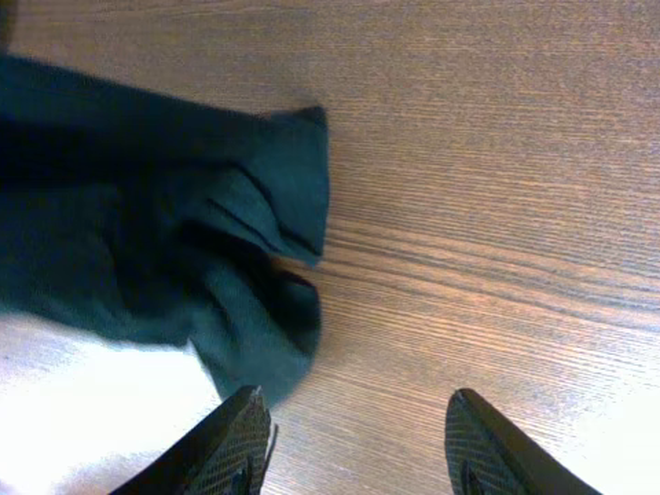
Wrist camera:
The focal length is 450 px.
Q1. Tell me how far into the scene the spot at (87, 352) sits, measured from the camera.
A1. 400 millimetres

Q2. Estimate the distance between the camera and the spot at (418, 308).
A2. 269 millimetres

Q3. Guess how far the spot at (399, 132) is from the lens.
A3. 262 millimetres

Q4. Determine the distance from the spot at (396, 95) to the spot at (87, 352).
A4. 340 millimetres

